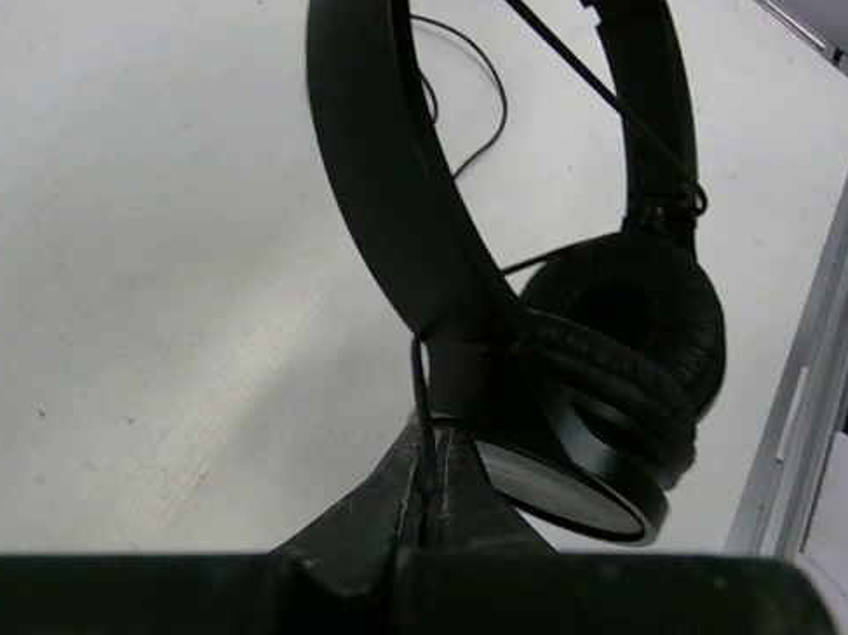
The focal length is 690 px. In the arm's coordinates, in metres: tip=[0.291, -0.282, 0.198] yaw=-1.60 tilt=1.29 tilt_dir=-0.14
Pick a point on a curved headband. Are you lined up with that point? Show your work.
Curved headband: at (410, 221)
Spot straight below the gripper: (313, 544)
Error right in the picture ≈ -0.017 m (measured parallel to the ground, though from here the point appears right of the landing spot)
Error up in the picture ≈ 0.034 m
Picture right, in the arm's axes = (cos(yaw), sin(yaw)) = (cos(-1.60), sin(-1.60)) = (-0.029, -1.000)
Picture up, in the arm's axes = (-sin(yaw), cos(yaw)) = (1.000, -0.029)
Move = error right * picture right + error up * picture up = -0.017 * (-0.029, -1.000) + 0.034 * (1.000, -0.029) = (0.034, 0.016) m
New position = tip + move = (0.291, -0.282) + (0.034, 0.016) = (0.325, -0.266) m
Distance to move = sqrt(0.034^2 + 0.016^2) = 0.038 m
Lined up (within 0.02 m)? 0.038 >= 0.02, so no
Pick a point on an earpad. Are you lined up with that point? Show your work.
Earpad: at (625, 286)
Spot straight below the gripper: (313, 544)
Error right in the picture ≈ 0.065 m
Error up in the picture ≈ 0.061 m
Picture right, in the arm's axes = (cos(yaw), sin(yaw)) = (cos(-1.60), sin(-1.60)) = (-0.029, -1.000)
Picture up, in the arm's axes = (-sin(yaw), cos(yaw)) = (1.000, -0.029)
Move = error right * picture right + error up * picture up = 0.065 * (-0.029, -1.000) + 0.061 * (1.000, -0.029) = (0.059, -0.067) m
New position = tip + move = (0.291, -0.282) + (0.059, -0.067) = (0.350, -0.349) m
Distance to move = sqrt(0.059^2 + (-0.067)^2) = 0.089 m
Lined up (within 0.02 m)? 0.089 >= 0.02, so no
